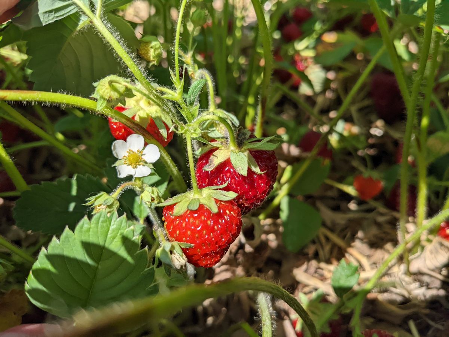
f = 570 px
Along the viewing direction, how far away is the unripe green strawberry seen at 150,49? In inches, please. 8.6 in.
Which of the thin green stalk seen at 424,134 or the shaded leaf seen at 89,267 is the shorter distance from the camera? The shaded leaf.
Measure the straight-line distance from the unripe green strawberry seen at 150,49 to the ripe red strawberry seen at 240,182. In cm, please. 6.2 cm.
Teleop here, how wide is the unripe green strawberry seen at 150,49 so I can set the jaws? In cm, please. 0.9 cm.
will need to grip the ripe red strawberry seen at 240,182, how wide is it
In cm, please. 2.8 cm.
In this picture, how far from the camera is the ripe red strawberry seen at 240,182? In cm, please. 20.6 cm.
